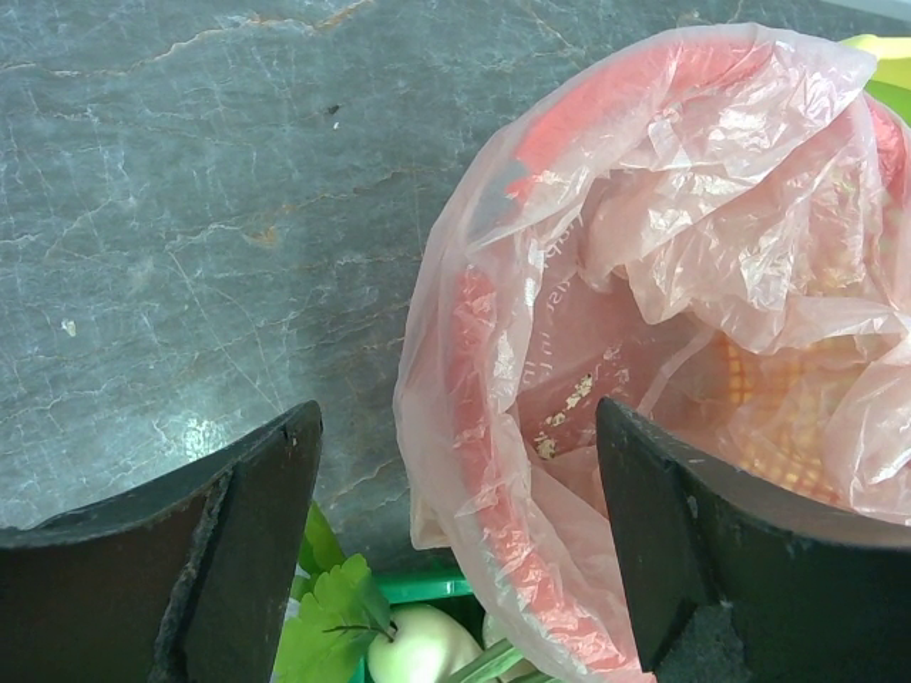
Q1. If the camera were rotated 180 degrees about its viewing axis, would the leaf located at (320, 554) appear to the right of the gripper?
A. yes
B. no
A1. A

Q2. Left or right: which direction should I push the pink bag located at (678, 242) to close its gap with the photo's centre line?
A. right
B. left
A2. B

